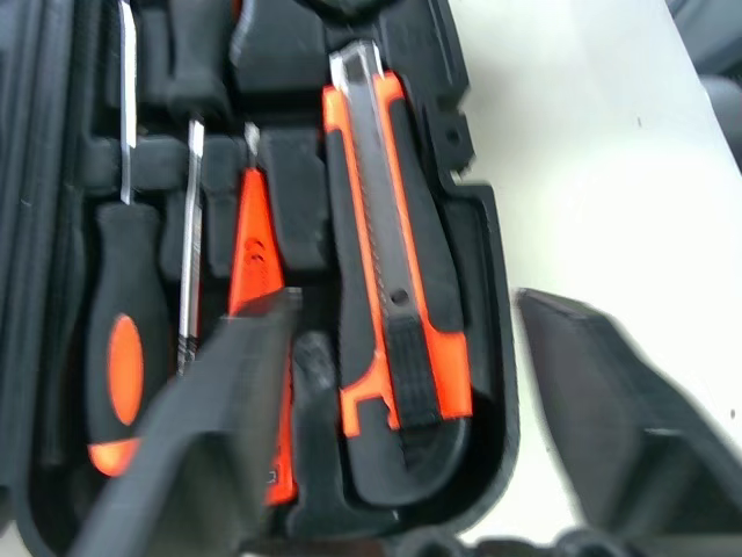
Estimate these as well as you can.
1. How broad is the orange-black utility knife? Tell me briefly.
About 3.6 cm across.
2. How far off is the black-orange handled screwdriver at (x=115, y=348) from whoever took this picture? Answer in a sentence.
That's 13.3 cm.
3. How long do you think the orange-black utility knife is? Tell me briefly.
14.4 cm or so.
